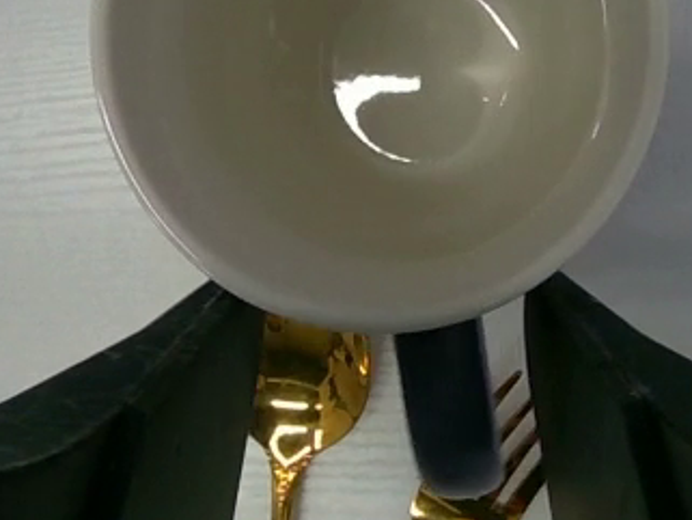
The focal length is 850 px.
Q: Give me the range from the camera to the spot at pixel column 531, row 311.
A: It's roughly 138 mm from the lens.
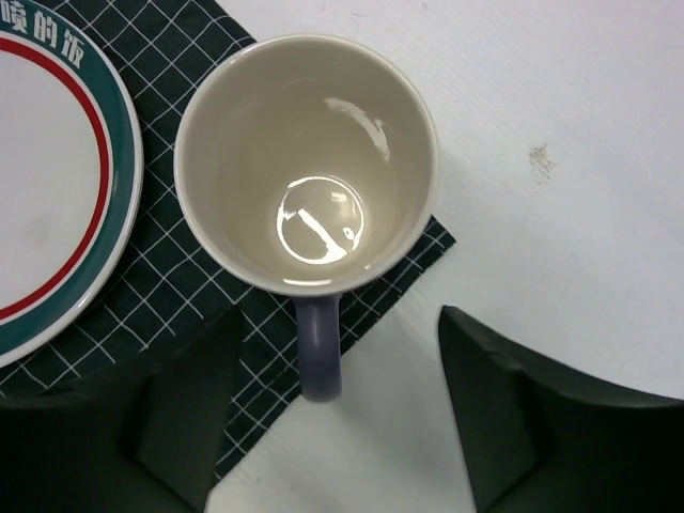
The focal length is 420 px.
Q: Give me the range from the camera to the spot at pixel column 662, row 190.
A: It's roughly 235 mm from the lens.
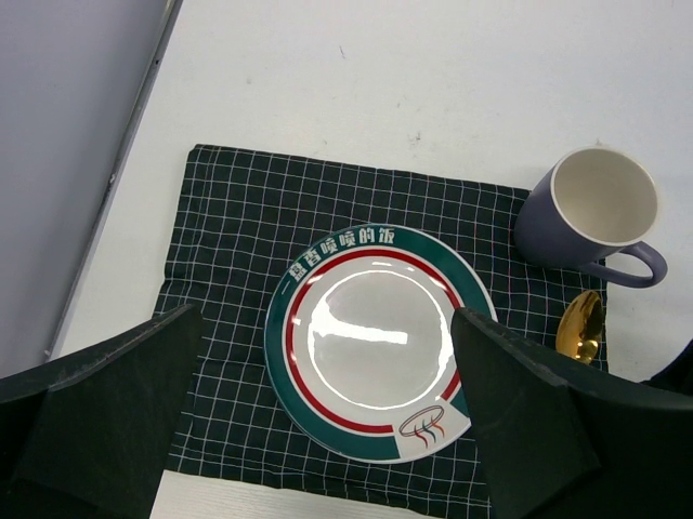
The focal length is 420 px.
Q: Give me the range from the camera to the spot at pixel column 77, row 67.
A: It's roughly 397 mm from the lens.
